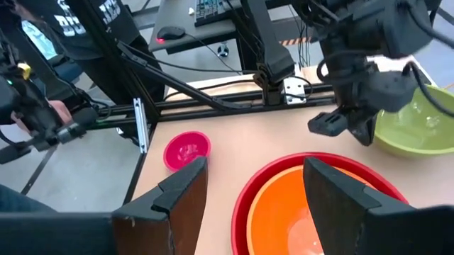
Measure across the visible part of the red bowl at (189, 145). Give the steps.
Real size ~ 12.1 cm
Edge pixels: (163, 159), (208, 138)
Size in pixels = sqrt((208 - 163)**2 + (159 - 138)**2) = 50 px
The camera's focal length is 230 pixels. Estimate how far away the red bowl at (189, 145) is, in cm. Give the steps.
Depth = focal length * real size / size in pixels = 230 * 12.1 / 50 = 55.7 cm
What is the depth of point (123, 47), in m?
0.547
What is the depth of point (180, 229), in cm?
7.2
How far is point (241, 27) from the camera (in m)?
0.931
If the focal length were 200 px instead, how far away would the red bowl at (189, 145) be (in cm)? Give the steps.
Depth = focal length * real size / size in pixels = 200 * 12.1 / 50 = 48.4 cm
